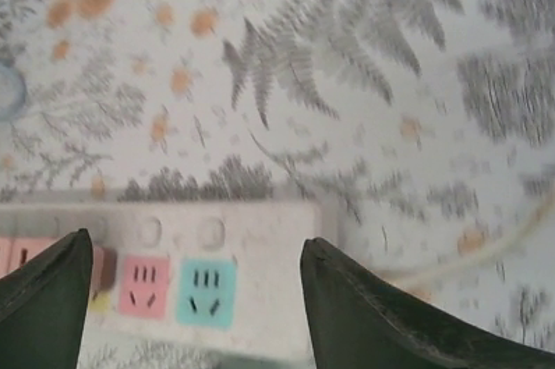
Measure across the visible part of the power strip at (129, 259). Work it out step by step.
True span ≈ 7.4 cm
Edges: (118, 331), (138, 204)
Span in the image = √((138 - 118)² + (331 - 204)²) = 129 px
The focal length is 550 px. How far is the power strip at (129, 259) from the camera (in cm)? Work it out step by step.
Distance = focal length × true span / span in the image = 550 × 7.4 / 129 = 31.6 cm
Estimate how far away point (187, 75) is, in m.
0.37
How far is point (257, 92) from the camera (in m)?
0.34
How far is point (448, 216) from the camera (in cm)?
26.2
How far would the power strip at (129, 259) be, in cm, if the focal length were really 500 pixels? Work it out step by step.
Distance = focal length × true span / span in the image = 500 × 7.4 / 129 = 28.7 cm
